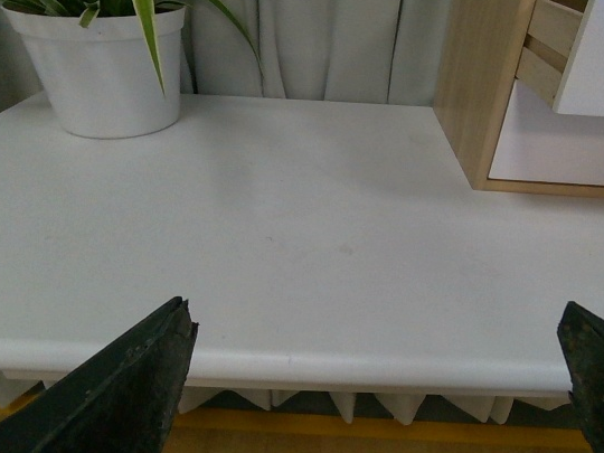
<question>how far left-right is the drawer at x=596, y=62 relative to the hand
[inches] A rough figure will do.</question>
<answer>7 in to the right, approximately.</answer>
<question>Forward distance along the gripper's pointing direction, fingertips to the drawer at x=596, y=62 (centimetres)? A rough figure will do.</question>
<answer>Approx. 23 cm.</answer>
